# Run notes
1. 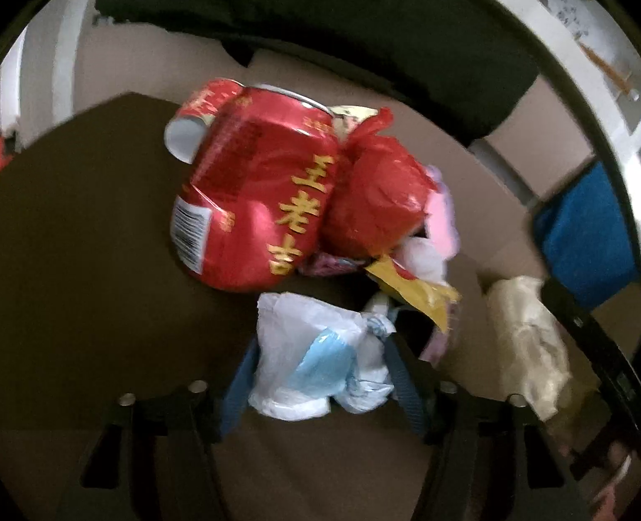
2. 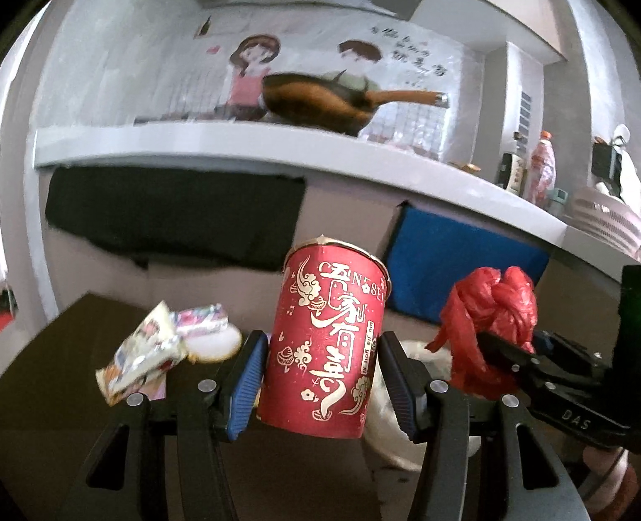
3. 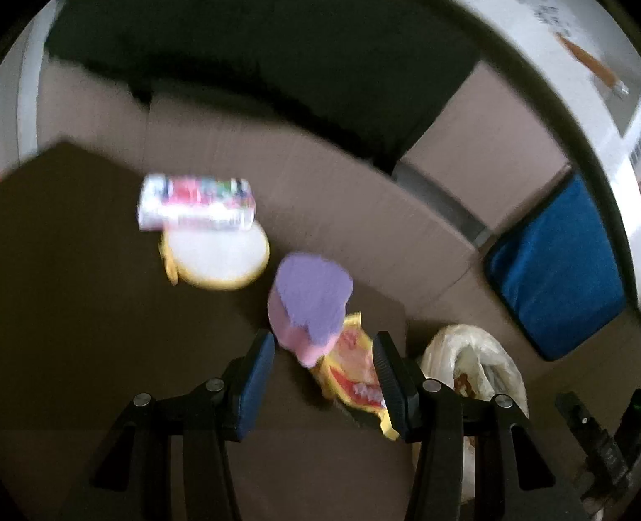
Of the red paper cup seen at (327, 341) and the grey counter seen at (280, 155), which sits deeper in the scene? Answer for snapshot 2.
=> The grey counter
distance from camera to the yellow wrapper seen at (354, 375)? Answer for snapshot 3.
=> 7.0 inches
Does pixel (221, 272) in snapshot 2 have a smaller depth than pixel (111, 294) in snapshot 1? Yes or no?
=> No
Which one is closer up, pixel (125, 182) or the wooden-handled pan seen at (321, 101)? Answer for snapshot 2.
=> Pixel (125, 182)
